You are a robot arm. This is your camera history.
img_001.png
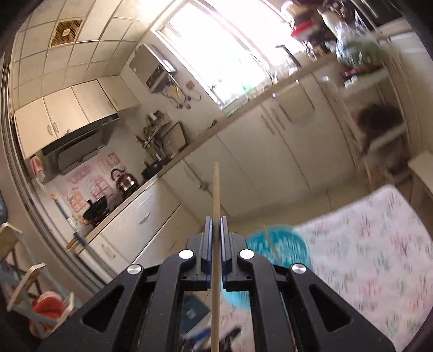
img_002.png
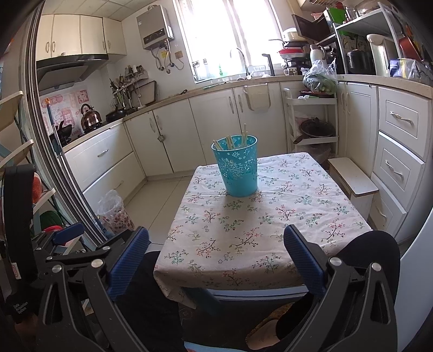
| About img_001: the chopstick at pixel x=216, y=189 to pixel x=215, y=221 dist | 3.9cm |
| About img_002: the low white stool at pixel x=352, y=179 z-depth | 64.8cm |
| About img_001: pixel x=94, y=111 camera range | 125.5cm |
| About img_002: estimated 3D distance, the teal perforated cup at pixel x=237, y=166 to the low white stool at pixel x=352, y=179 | 67.1cm |
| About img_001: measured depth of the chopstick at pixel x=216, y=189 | 15.7cm |
